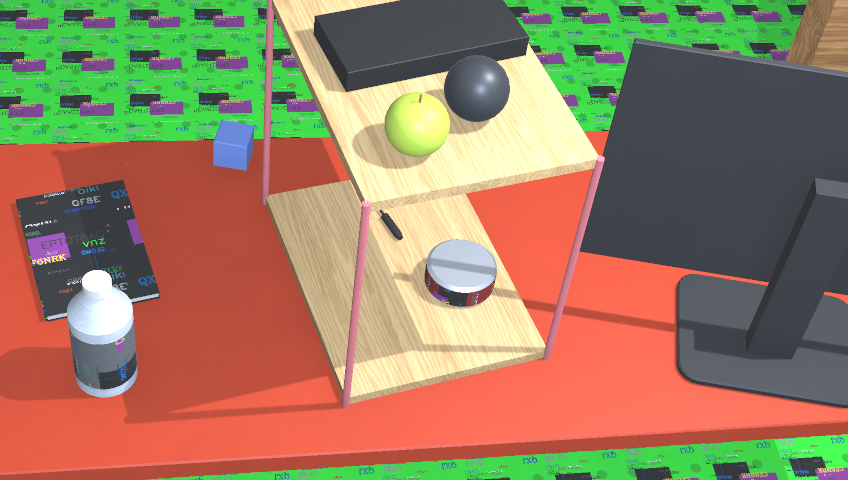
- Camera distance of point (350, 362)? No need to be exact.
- Roughly 149 cm from the viewpoint.
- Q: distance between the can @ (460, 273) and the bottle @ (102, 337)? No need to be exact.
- roughly 43 cm
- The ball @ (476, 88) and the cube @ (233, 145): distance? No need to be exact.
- They're about 49 cm apart.
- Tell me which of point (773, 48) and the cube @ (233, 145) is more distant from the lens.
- Point (773, 48) sits farther back.
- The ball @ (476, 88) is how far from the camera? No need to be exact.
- Roughly 136 cm.
